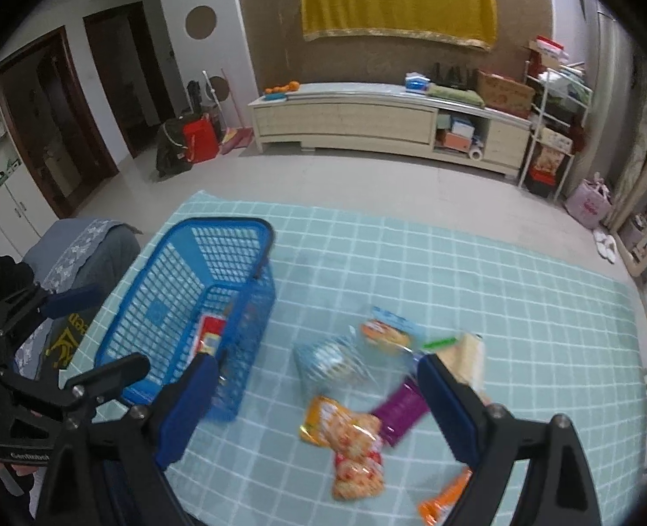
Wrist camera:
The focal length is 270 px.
**depth from camera for pixel (x=387, y=287)
A. 15 cm
B. 40 cm
C. 25 cm
D. 10 cm**
B.

**distance from camera to pixel (x=364, y=147)?
A. 148 cm
B. 259 cm**
A.

**Depth to pixel (x=165, y=200), please.
A. 146 cm
B. 63 cm
C. 42 cm
D. 96 cm**
A.

**How far is pixel (x=354, y=113) from me, looking through this camera?
A. 595 cm
B. 62 cm
C. 132 cm
D. 281 cm**
C.

